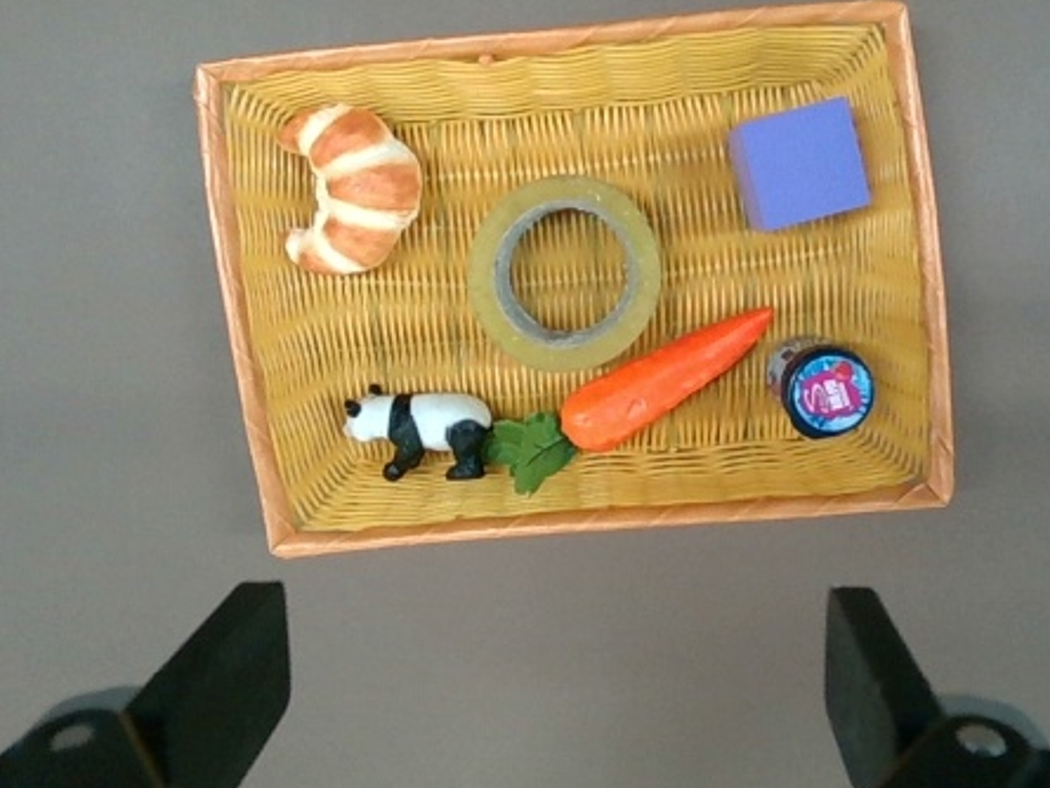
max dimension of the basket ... 39.7 centimeters
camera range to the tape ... 52.5 centimeters
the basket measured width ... 28.0 centimeters
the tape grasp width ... 10.9 centimeters
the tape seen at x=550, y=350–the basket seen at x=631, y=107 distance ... 15.7 centimeters
